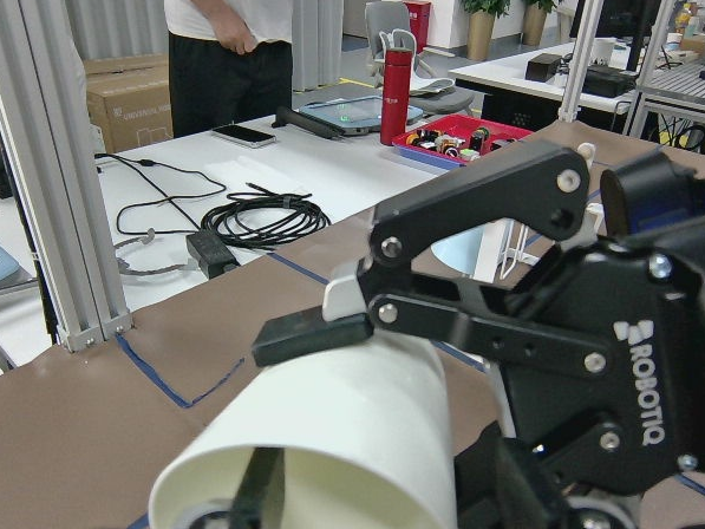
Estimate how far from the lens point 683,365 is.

About 154 millimetres.

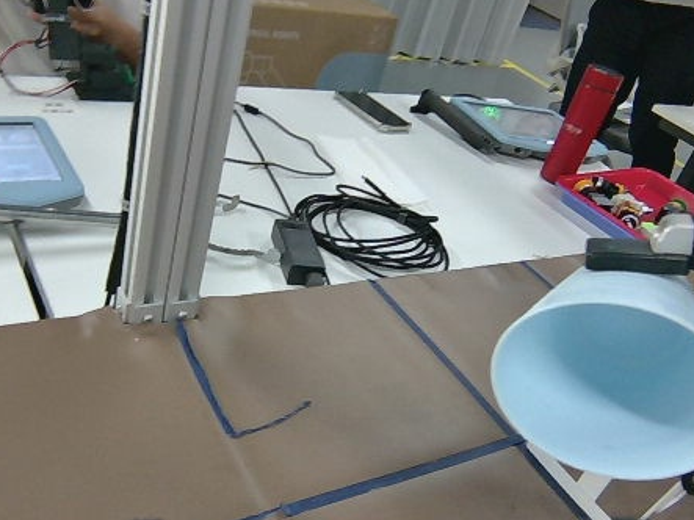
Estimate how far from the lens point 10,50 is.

About 1191 millimetres.

